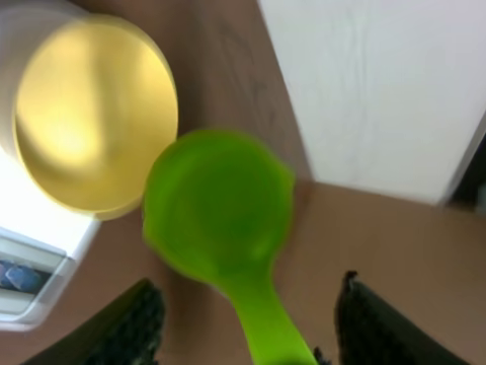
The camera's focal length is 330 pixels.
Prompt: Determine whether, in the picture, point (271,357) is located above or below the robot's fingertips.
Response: below

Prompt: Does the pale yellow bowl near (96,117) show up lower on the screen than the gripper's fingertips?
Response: no

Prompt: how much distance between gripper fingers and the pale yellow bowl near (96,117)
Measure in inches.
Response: ~8.0 in

